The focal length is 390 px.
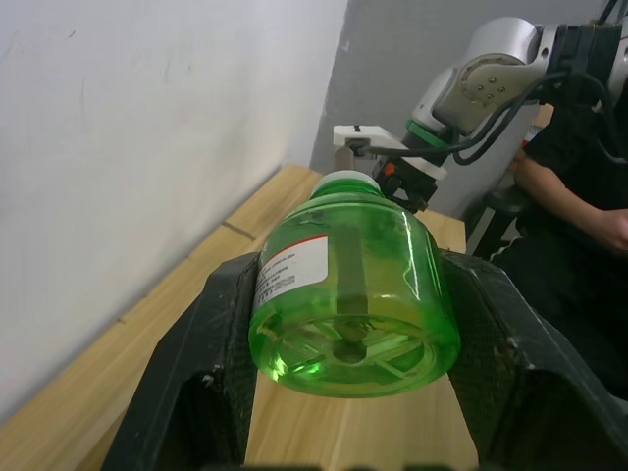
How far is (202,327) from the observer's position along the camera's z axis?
0.066 metres

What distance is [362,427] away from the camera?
278 mm

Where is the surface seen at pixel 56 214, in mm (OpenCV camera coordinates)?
(-149, -11, 219)

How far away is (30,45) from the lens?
6.76 inches

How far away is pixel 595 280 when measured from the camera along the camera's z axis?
0.837m

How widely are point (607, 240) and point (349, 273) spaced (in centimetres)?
94.5

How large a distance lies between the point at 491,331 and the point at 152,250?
31.5 centimetres

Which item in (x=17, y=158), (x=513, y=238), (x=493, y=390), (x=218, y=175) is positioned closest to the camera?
(x=493, y=390)

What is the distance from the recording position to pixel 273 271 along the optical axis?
0.075 m

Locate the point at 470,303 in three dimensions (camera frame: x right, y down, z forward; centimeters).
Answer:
(2.9, 1.3, 7.1)

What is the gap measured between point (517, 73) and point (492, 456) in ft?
0.954

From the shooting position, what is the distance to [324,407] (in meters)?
0.283

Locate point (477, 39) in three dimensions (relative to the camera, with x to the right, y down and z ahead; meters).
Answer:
(0.125, -0.150, 0.295)

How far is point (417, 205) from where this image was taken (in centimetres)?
35.7

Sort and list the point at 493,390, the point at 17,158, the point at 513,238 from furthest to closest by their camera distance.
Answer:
the point at 513,238 > the point at 17,158 > the point at 493,390

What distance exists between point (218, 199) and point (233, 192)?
34mm

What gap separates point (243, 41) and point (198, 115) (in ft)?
0.275

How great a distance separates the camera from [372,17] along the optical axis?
58.6 centimetres

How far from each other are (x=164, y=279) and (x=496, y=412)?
0.328 m

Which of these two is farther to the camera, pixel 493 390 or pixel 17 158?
pixel 17 158

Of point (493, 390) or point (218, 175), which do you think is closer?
point (493, 390)

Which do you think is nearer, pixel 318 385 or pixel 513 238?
pixel 318 385

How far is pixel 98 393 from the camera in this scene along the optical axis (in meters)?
0.255
